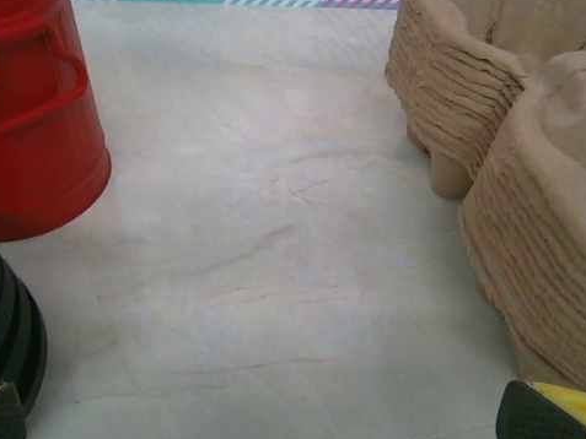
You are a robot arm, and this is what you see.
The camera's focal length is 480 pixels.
Is the camera more than 2 in away from the spot at pixel (548, 201)? Write 1 for yes and 0 for no.
Answer:
1
Depth to the spot at pixel (222, 211), please. Roughly is fine.
Answer:
9 in.
Identify whichever of the spot at pixel (227, 222) and the spot at pixel (151, 367) lies farther from the camera.
Answer:
The spot at pixel (227, 222).
